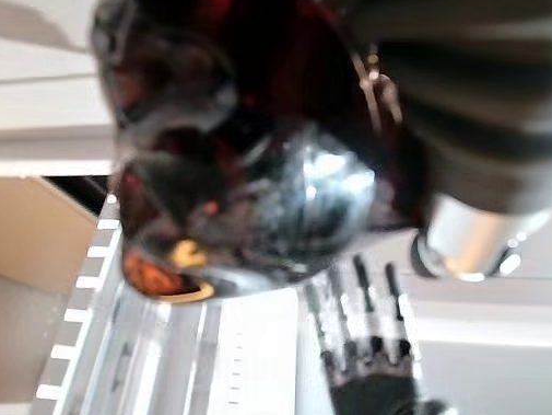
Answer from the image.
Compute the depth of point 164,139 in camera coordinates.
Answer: 3.0 inches
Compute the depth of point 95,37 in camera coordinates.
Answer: 3.0 inches
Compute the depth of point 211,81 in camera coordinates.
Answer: 2.8 inches
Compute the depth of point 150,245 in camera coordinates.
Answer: 3.0 inches
